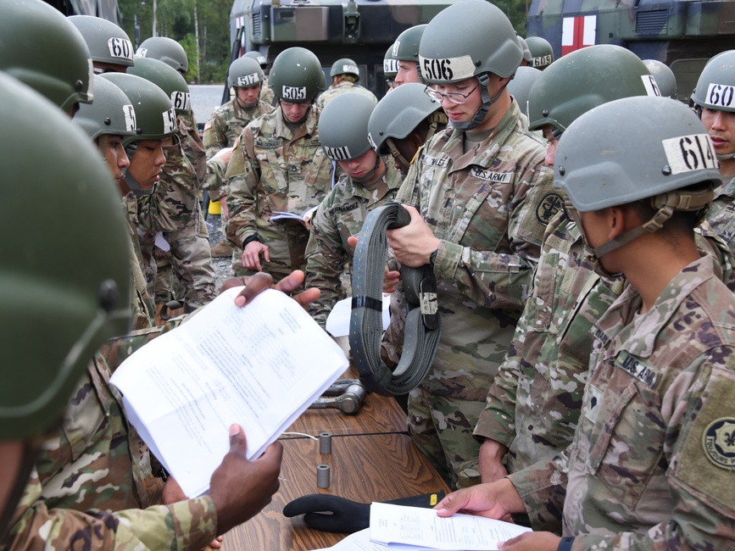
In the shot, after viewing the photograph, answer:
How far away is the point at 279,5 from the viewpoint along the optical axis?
27.1ft

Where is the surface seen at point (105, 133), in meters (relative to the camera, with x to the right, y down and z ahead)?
(-0.79, -0.43, 2.27)

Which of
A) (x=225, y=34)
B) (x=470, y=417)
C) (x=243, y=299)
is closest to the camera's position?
(x=243, y=299)

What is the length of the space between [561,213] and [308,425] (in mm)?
1164

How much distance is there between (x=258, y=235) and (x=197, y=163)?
1.15 metres

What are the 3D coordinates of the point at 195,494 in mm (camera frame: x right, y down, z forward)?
(-325, 414, 1426)

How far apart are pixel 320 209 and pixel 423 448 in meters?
1.63

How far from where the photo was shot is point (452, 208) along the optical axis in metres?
2.72

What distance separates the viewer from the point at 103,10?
8.01 metres

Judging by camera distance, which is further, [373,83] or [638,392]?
[373,83]

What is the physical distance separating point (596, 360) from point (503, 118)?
1291 mm

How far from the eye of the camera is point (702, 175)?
1456 millimetres

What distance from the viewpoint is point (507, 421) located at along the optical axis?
2.29 meters

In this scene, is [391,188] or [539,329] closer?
[539,329]

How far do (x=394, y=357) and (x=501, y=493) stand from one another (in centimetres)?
126

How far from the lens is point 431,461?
9.65ft

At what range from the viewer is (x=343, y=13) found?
324 inches

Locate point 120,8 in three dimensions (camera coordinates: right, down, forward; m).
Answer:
(-6.93, -7.51, 21.15)

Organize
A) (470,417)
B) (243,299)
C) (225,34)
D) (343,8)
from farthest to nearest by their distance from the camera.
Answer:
(225,34) → (343,8) → (470,417) → (243,299)

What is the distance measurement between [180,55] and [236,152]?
11.1 feet

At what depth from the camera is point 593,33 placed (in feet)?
25.7

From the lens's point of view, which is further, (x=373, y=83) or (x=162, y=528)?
(x=373, y=83)

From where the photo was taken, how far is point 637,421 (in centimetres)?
143
